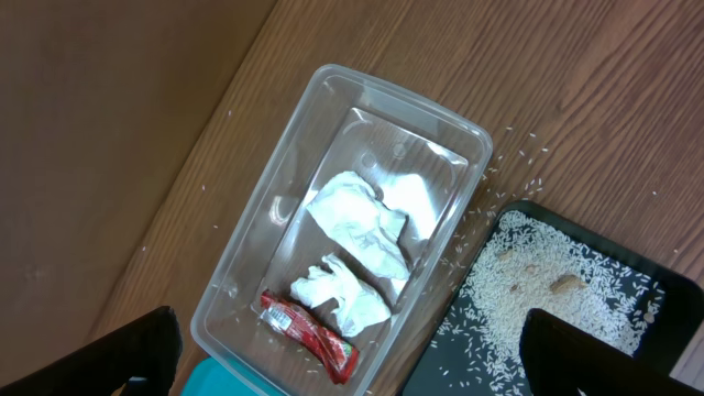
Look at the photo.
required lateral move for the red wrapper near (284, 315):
left
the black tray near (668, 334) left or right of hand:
right
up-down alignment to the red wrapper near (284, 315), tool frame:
down: 233 mm
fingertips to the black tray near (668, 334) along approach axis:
176 mm
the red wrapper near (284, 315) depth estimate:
423 mm
